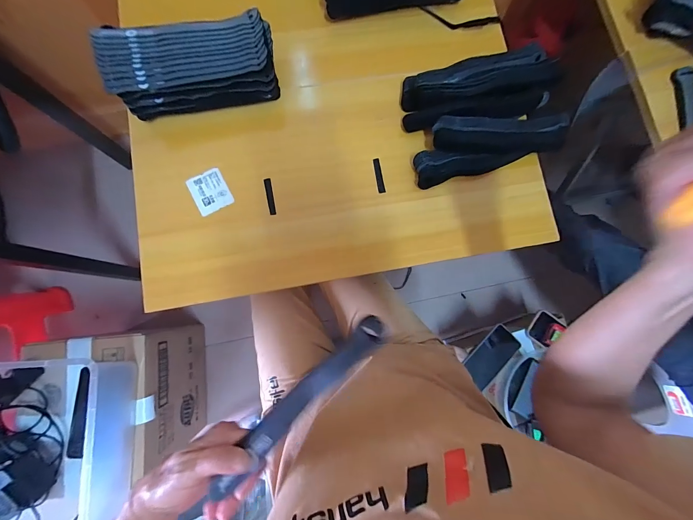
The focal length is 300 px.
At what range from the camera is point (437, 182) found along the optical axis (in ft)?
1.47

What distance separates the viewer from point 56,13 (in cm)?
57.3

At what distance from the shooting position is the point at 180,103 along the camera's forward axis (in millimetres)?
423

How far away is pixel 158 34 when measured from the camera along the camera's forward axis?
377 mm

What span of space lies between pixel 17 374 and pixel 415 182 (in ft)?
2.62

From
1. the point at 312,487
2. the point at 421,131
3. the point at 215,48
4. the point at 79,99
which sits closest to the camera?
the point at 312,487

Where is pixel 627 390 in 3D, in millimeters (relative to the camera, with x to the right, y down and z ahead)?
(243, 113, 262)

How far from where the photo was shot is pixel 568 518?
0.17 metres

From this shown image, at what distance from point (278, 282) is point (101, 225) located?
0.93 metres

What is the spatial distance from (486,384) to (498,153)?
0.56 metres

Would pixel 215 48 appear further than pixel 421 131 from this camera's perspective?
No

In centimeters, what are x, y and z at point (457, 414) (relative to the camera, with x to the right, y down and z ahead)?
(10.0, 13.9, 27.2)

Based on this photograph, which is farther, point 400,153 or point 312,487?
point 400,153

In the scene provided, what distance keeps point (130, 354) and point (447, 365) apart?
60.3 centimetres

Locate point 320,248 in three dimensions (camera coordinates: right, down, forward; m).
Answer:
(-0.038, -0.017, 0.439)

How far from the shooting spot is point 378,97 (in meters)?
0.47

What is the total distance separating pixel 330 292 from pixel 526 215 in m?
0.33

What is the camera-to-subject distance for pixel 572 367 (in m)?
0.28

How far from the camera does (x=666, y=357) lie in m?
0.63

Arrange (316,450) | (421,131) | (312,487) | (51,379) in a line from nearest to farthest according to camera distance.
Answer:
(312,487)
(316,450)
(421,131)
(51,379)

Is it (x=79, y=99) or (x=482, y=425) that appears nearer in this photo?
(x=482, y=425)

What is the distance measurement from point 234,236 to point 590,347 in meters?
0.42

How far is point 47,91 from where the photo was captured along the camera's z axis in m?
0.67
